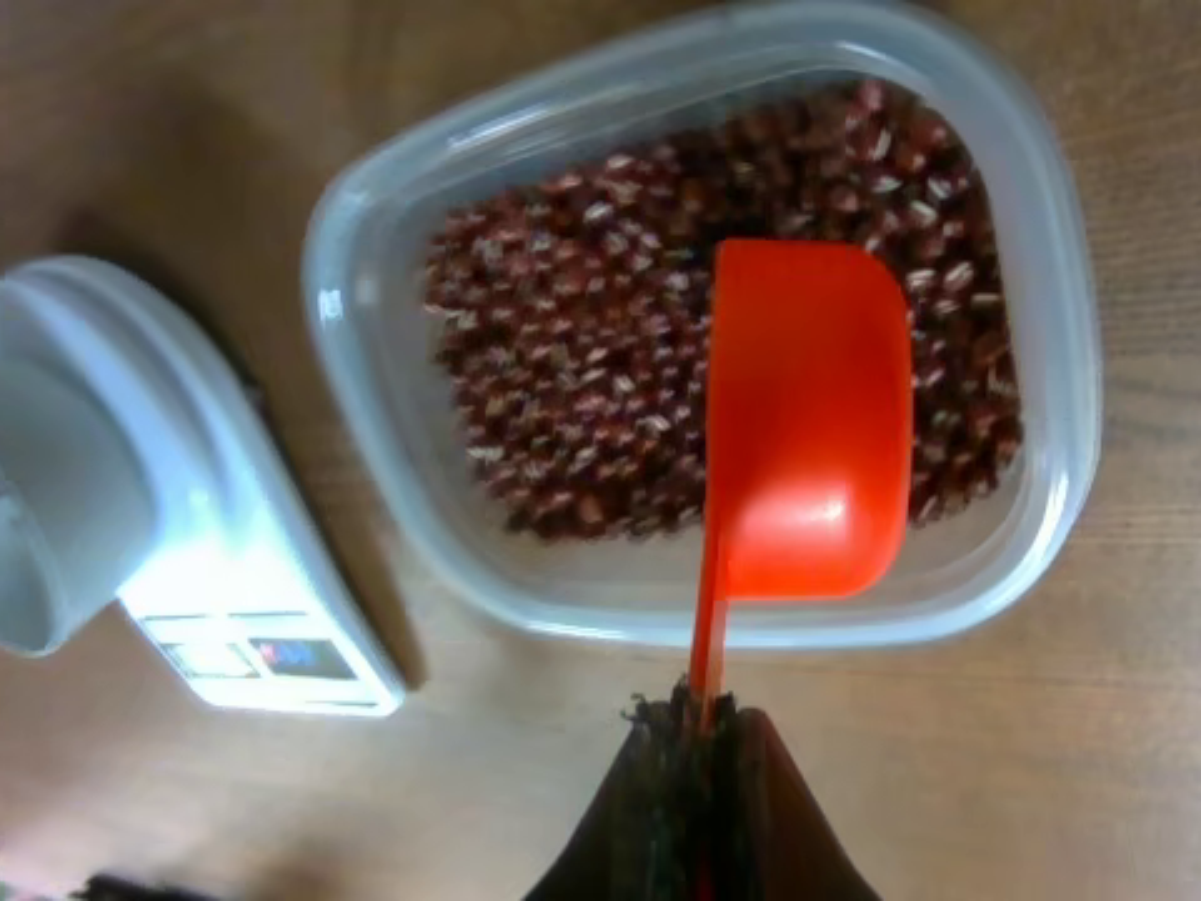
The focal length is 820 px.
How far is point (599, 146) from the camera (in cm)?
17.3
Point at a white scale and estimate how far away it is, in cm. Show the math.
Location: (238, 601)
Opposite edges: (25, 266), (330, 712)
Size in the image = √((330 − 25)² + (712 − 266)²) = 540 px
True size ≈ 22.2 cm
Depth = focal length × true size ÷ size in the image = 820 × 22.2 ÷ 540 = 33.7 cm
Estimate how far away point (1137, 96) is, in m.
0.17
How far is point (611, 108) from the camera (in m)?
0.14
